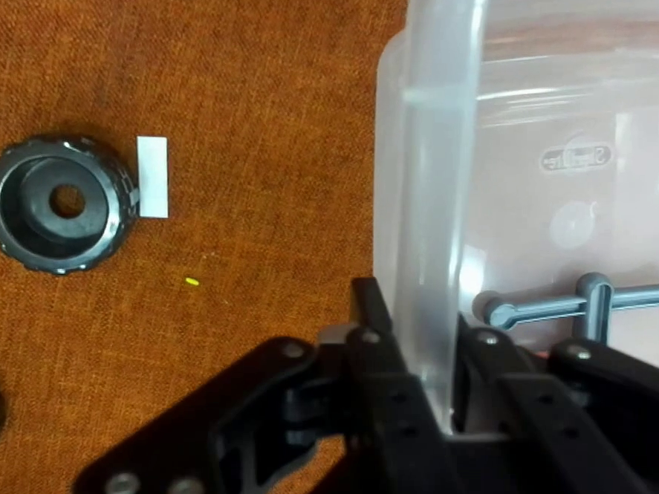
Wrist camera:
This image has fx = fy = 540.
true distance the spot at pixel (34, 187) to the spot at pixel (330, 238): 14.1 centimeters.
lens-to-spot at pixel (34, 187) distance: 24.0 centimeters.
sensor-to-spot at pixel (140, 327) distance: 27.0 centimeters.
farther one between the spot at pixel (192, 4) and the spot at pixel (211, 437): The spot at pixel (192, 4).
